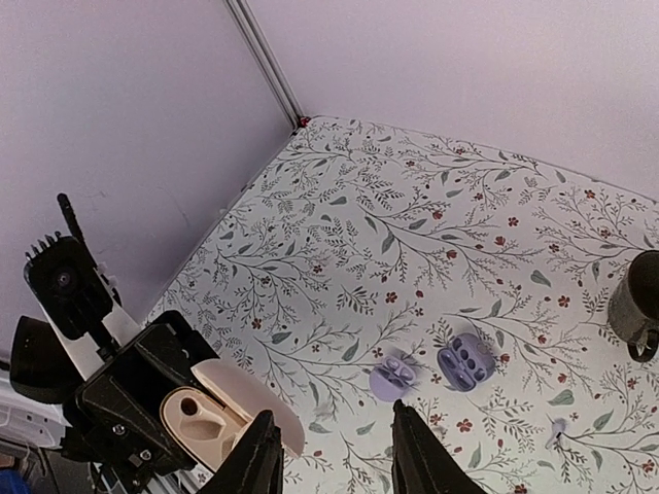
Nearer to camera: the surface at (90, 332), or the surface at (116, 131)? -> The surface at (90, 332)
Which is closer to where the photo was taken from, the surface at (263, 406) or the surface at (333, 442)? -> The surface at (263, 406)
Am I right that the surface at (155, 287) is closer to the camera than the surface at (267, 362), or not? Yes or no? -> No
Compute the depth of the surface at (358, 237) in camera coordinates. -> About 21.6 in
